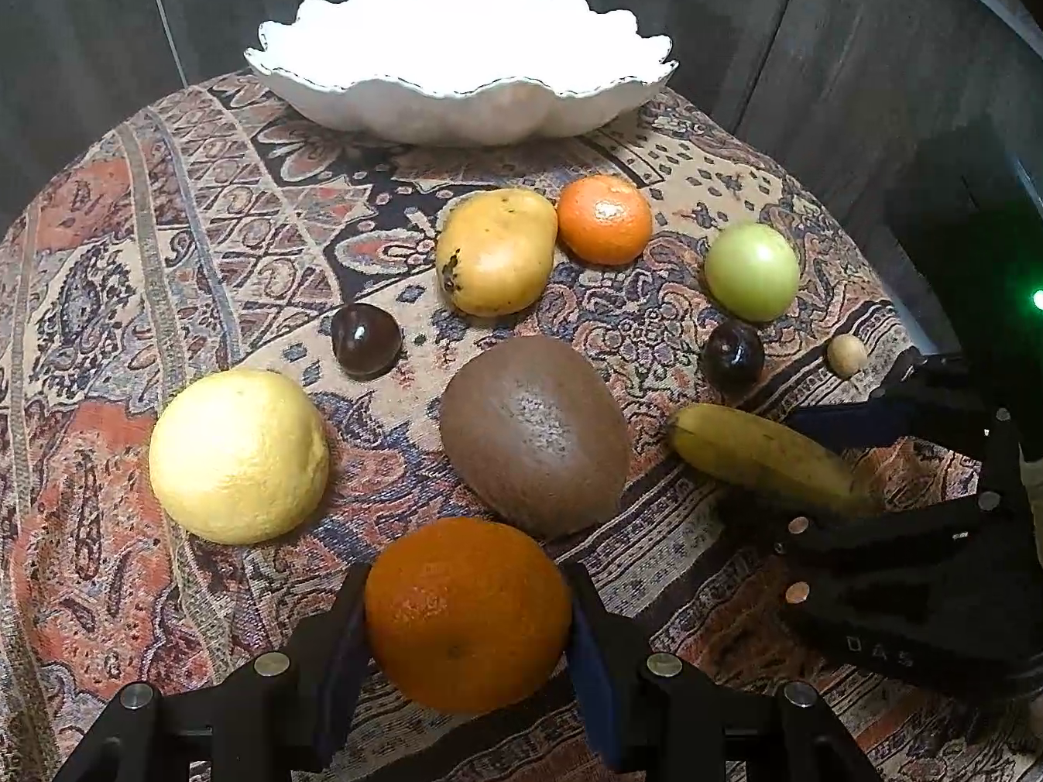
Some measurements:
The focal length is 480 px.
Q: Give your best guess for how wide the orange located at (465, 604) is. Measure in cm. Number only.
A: 4.3
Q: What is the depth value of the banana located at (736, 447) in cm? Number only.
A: 14.3
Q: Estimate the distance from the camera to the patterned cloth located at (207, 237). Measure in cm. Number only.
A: 21.2
